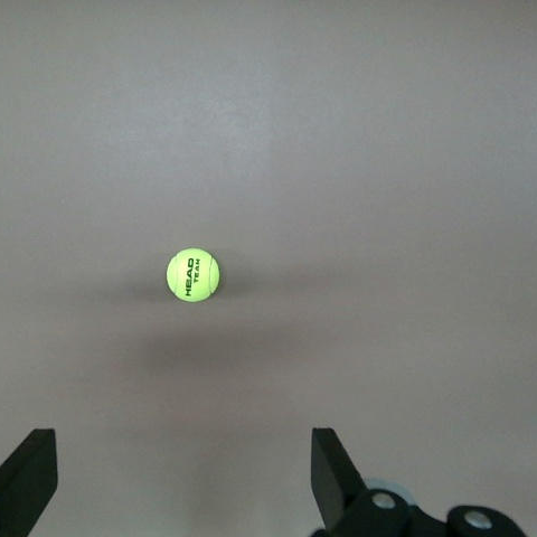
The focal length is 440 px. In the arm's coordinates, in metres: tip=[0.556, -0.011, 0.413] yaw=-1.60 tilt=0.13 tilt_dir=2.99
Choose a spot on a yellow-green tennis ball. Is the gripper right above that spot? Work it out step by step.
Yellow-green tennis ball: pixel (192, 271)
Where the gripper would land: (209, 257)
Offset right in the picture ≈ -0.019 m
Offset up in the picture ≈ -0.014 m
Picture right, in the arm's axes = (cos(yaw), sin(yaw)) = (cos(-1.60), sin(-1.60)) = (-0.029, -1.000)
Picture up, in the arm's axes = (-sin(yaw), cos(yaw)) = (1.000, -0.029)
Move = offset right × picture right + offset up × picture up = -0.019 × (-0.029, -1.000) + (-0.014) × (1.000, -0.029) = (-0.013, 0.019) m
Goal = tip + move = (0.556, -0.011) + (-0.013, 0.019) = (0.543, 0.008) m
Distance to move = √((-0.013)² + 0.019²) = 0.023 m
Lined up (within 0.02 m)? 0.023 ≥ 0.02, so no
